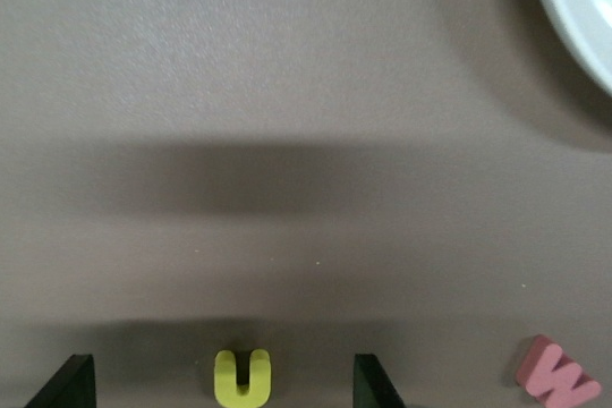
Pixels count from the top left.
Sideways and up-down adjustment to point the claw at the yellow-green u-shape? I need it in centimetres.
Answer: 0.3 cm to the right, 2.2 cm down
How far in the gripper's pointing direction does the yellow-green u-shape lie beyond the fingertips? I need it in centimetres.
Answer: ~1.6 cm
